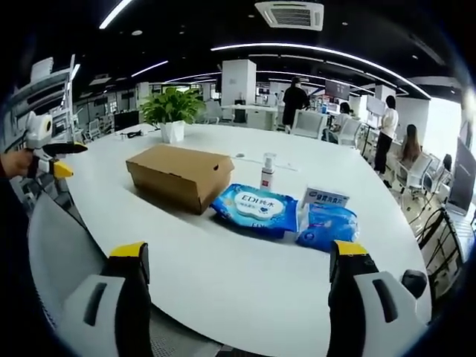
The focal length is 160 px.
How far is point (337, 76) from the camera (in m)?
4.136
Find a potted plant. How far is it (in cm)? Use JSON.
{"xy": [169, 109], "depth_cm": 68.2}
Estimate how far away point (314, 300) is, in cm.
17.4
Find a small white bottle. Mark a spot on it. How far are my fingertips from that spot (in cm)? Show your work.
Where the fingertips would meet: pixel (252, 240), depth ≈ 12.8 cm
Small white bottle: pixel (268, 167), depth ≈ 37.0 cm
Forward = object depth - fingertip depth = 37.0 - 12.8 = 24.2 cm
Right of the fingertips ≈ 6.0 cm
Down from the fingertips ≈ -7.5 cm
Distance = √(forward² + right² + down²) = √(24.2² + 6.0² + (-7.5)²) = 26.0 cm
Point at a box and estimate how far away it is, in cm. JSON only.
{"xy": [187, 178], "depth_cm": 32.4}
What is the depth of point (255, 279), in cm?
22.1
